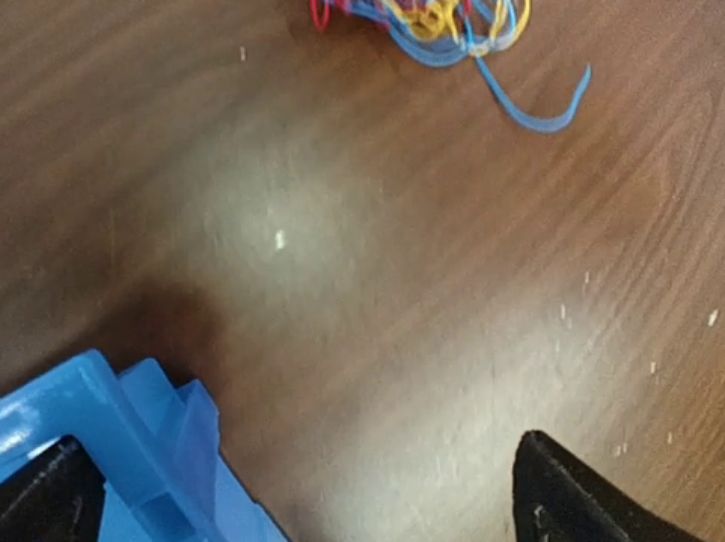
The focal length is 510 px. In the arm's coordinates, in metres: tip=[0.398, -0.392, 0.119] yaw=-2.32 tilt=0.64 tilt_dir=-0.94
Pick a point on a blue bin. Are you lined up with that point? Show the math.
Blue bin: pixel (180, 503)
Spot straight below the gripper: (271, 386)
Offset right in the image ≈ -0.025 m
Offset up in the image ≈ -0.008 m
Image right, in the arm's axes = (cos(yaw), sin(yaw)) = (cos(-2.32), sin(-2.32)) = (-0.681, -0.732)
Image up, in the arm's axes = (-sin(yaw), cos(yaw)) = (0.732, -0.681)
Move = offset right · image right + offset up · image up = -0.025 · (-0.681, -0.732) + (-0.008) · (0.732, -0.681) = (0.011, 0.024) m
Target = tip + move = (0.398, -0.392) + (0.011, 0.024) = (0.409, -0.368) m
Distance to move = √(0.011² + 0.024²) = 0.026 m
Lined up (within 0.02 m)? 0.026 ≥ 0.02, so no
